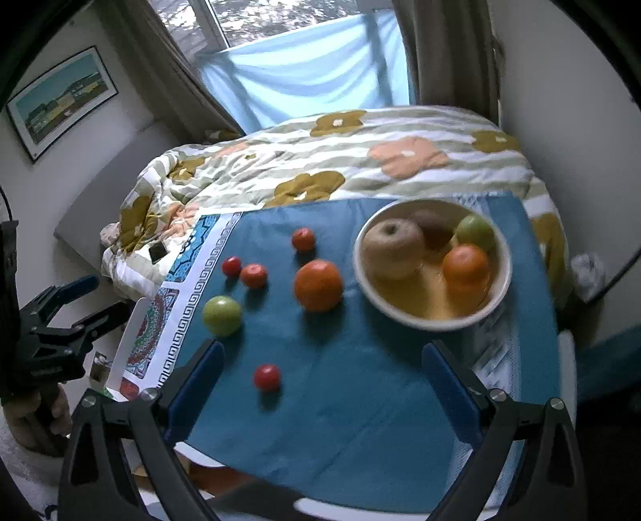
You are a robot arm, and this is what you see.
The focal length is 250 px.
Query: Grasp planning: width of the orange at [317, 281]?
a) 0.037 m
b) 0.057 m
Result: b
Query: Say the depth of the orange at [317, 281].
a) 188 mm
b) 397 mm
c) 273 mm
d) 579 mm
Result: c
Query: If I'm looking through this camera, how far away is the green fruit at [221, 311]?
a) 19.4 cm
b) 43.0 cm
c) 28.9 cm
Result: c
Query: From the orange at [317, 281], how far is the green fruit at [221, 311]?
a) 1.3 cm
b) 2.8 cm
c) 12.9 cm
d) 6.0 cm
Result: c
